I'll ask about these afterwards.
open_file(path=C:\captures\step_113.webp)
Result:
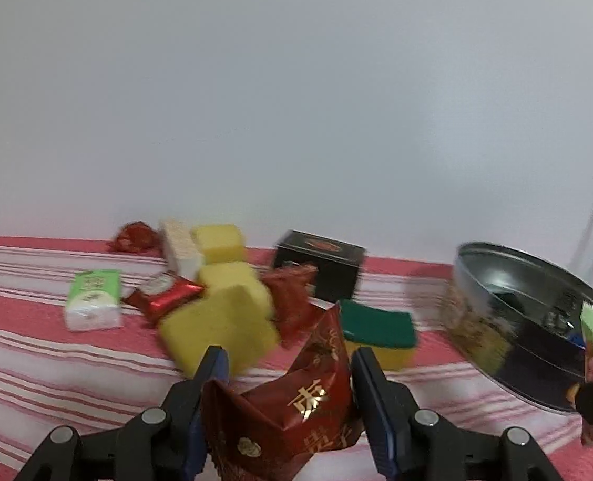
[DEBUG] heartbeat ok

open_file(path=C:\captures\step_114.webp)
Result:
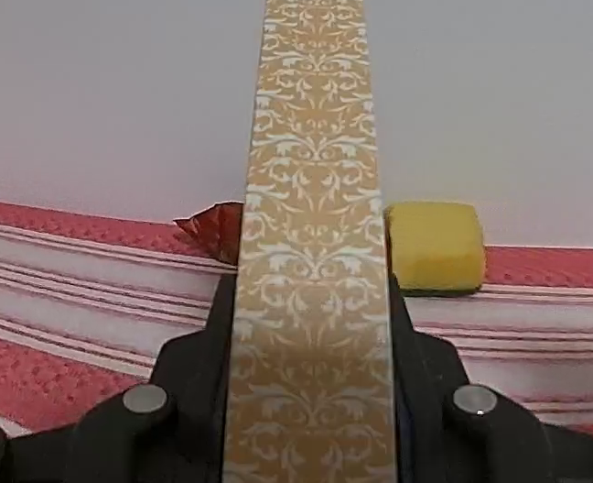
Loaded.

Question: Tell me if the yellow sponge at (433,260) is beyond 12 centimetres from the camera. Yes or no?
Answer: Yes.

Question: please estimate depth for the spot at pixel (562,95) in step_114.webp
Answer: 31.7 centimetres.

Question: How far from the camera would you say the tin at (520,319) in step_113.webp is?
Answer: 20.4 centimetres.

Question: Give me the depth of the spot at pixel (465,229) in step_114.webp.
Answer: 32.3 centimetres.

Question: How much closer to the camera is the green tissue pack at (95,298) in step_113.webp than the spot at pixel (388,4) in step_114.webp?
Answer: 7.5 centimetres.

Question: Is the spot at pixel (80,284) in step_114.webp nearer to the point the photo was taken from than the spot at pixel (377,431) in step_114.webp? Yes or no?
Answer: No.

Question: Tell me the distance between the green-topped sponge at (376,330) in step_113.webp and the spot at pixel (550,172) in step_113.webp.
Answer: 47.4 centimetres.

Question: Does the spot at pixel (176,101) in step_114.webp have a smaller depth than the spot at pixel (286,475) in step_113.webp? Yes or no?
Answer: No.

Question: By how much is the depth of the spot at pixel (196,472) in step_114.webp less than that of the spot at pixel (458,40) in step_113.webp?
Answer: 26.3 centimetres.

